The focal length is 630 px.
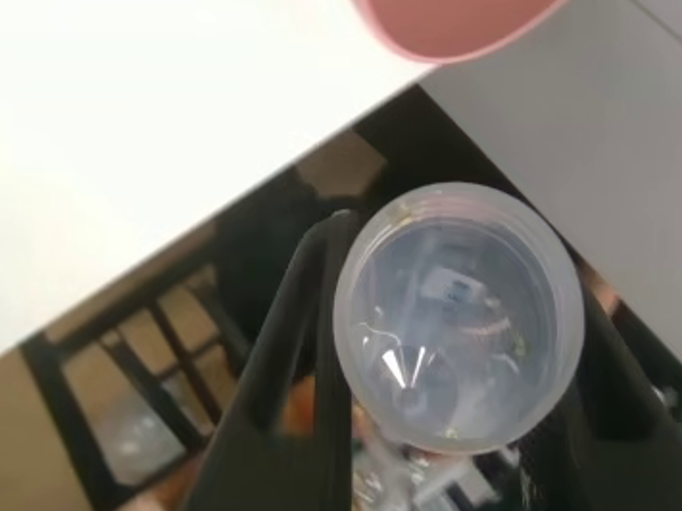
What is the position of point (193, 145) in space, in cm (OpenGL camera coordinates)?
(-7.4, 5.6, -32.1)

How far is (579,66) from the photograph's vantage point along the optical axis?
498 mm

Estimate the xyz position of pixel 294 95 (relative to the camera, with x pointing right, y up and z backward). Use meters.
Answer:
(-0.024, 0.085, -0.335)

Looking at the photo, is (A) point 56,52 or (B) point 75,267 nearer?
(A) point 56,52

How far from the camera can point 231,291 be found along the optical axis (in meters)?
0.93

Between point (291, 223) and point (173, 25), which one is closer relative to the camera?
point (173, 25)

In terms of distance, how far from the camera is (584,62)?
1.595 ft

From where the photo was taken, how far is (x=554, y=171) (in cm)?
65.5

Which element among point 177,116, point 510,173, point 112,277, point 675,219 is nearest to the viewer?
point 177,116

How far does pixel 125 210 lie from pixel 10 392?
1729 mm

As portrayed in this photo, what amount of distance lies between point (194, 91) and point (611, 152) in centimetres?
38.4

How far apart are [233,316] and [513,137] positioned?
46.9 cm

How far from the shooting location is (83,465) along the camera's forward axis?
0.81 meters

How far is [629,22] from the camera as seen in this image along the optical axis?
413 millimetres

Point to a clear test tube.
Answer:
(460,317)

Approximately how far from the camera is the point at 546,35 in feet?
1.69

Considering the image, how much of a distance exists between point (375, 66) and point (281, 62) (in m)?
0.07

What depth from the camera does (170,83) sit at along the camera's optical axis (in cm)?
28.1
